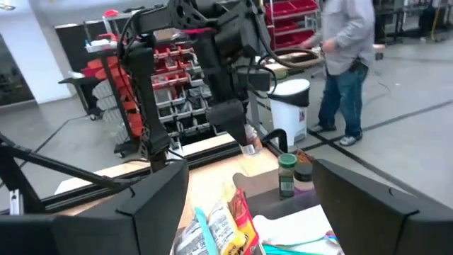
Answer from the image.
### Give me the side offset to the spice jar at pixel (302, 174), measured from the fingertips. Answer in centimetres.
14.3 cm right, roughly.

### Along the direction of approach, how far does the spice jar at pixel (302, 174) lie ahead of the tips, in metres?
Close to 0.312 m.

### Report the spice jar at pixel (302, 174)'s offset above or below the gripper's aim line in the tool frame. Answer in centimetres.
Move 19.7 cm down.

